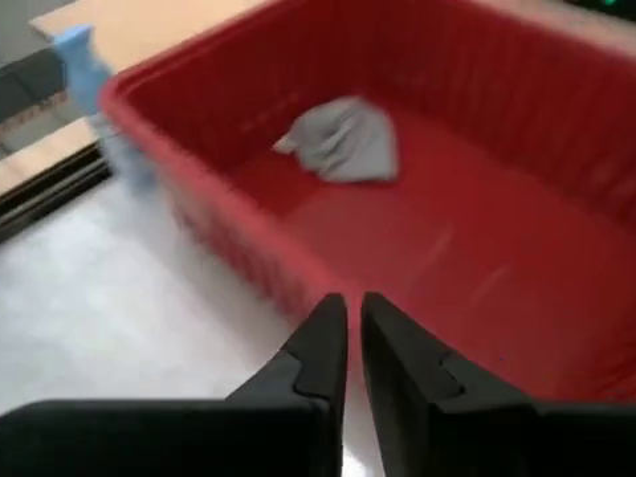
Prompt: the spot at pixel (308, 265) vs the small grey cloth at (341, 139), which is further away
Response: The small grey cloth at (341, 139).

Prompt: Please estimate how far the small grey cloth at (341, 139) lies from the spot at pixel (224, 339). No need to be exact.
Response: 330 mm.

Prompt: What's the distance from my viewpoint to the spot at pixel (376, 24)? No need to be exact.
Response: 647 mm.

